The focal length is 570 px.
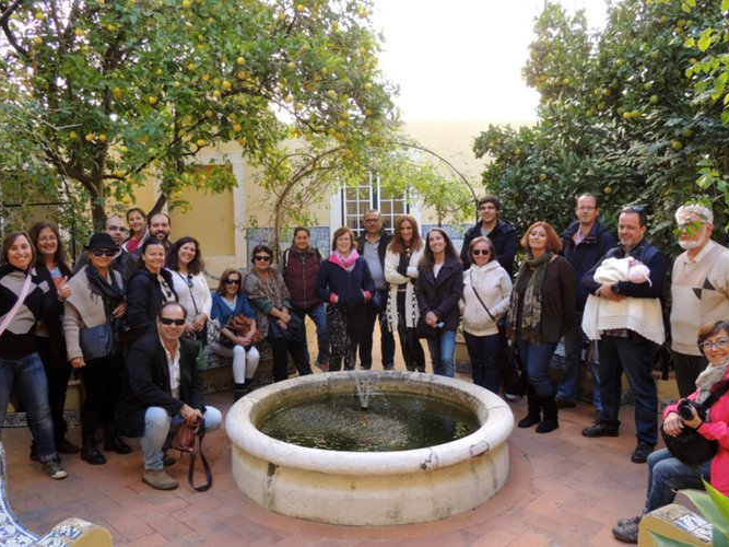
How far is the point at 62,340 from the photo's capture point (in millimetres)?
4356

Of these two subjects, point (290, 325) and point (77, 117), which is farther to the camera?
point (290, 325)

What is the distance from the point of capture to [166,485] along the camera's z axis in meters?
3.92

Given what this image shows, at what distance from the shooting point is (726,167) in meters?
4.76

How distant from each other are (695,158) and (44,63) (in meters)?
5.71

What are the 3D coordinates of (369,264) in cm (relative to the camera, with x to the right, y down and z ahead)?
(6, -10, 627)

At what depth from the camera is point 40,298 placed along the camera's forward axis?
13.6ft

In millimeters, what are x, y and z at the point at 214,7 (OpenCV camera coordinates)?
(-1328, -2361, 5104)

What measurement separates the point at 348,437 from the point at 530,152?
4.18 metres

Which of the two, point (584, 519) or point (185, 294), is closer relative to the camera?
point (584, 519)

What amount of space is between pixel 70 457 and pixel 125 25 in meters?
3.60

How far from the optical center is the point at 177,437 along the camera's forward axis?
401cm

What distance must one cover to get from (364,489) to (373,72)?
4.10 metres

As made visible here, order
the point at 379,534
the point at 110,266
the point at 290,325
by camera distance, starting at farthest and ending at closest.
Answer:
1. the point at 290,325
2. the point at 110,266
3. the point at 379,534

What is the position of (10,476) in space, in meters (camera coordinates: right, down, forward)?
(-2.53, 1.45, 4.13)

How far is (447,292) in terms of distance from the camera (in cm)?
547

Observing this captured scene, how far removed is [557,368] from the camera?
5.79m

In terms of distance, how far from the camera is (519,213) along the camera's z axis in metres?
6.39

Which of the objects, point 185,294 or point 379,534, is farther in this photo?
point 185,294

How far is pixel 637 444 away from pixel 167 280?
3955mm

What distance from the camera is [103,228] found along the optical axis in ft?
19.7

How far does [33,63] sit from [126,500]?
3.68 m

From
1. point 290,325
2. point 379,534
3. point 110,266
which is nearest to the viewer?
point 379,534
